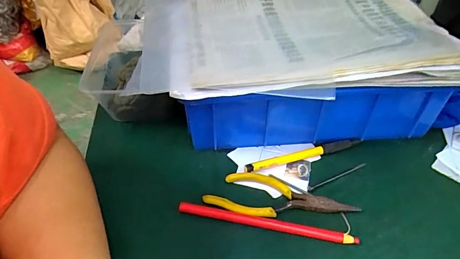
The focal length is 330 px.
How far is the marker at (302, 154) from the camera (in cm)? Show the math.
Opposite edges: (243, 169), (360, 140)
True size parallel to the image plane: about 12.9 cm
Size in pixels = sqrt((360 - 243)^2 + (169 - 140)^2) = 121 px
Depth = focal length * true size / size in pixels = 330 * 12.9 / 121 = 35.2 cm
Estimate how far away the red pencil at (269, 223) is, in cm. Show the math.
Opposite edges: (178, 206), (360, 242)
True size parallel to the image plane: about 16.8 cm
Size in pixels = sqrt((360 - 178)^2 + (242 - 206)^2) = 186 px
Depth = focal length * true size / size in pixels = 330 * 16.8 / 186 = 29.8 cm
